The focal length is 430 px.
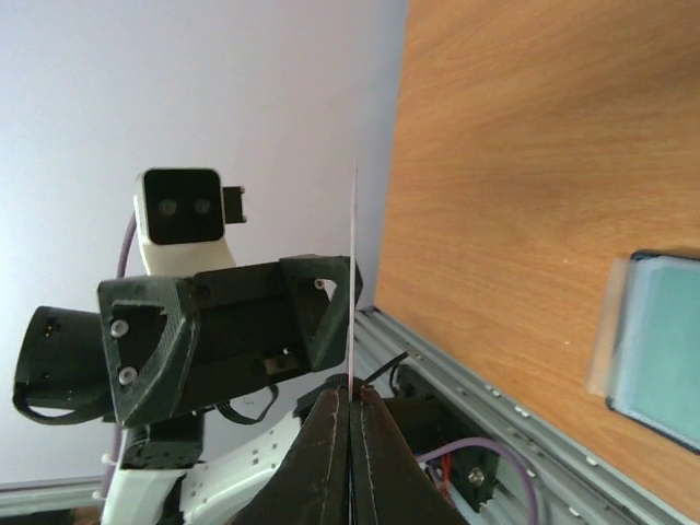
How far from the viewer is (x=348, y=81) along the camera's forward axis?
68.8 centimetres

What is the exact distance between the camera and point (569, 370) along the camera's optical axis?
0.313 m

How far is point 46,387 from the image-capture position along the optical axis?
0.800 ft

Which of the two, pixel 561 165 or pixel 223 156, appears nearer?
pixel 561 165

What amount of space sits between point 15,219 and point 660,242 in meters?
0.713

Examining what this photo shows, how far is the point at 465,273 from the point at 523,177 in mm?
118

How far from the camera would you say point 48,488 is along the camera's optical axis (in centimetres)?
63.0

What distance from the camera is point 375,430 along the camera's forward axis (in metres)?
0.072

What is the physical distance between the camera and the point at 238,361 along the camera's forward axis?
0.220 meters

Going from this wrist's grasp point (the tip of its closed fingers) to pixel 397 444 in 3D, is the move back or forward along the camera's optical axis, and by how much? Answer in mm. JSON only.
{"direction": "back", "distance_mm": 29}

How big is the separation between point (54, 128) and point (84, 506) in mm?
549

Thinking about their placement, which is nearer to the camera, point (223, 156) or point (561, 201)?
point (561, 201)

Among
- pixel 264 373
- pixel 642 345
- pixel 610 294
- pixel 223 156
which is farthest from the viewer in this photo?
pixel 223 156

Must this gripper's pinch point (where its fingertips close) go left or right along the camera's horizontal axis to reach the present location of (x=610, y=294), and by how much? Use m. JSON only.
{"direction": "right", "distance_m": 0.173}

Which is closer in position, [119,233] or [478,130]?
[478,130]

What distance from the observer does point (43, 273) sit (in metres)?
0.595

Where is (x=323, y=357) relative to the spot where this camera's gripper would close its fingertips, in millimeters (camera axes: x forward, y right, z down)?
(125, -13, 16)

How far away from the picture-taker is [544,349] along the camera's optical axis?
0.337 m

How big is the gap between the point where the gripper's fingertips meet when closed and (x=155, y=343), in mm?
124

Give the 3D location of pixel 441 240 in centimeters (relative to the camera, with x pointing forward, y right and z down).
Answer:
(49.5, 10.9, -2.2)

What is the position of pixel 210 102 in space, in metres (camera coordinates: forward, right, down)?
(0.633, -0.202, -0.232)

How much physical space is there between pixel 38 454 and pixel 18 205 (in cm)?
36.6

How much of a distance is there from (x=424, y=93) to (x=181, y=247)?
0.430m

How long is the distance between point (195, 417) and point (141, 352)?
0.157 meters

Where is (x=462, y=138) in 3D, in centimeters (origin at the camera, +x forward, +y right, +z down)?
(46.8, 12.6, -13.2)

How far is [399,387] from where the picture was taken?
535mm

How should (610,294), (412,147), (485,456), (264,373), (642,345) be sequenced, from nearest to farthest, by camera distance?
(264,373) → (642,345) → (610,294) → (485,456) → (412,147)
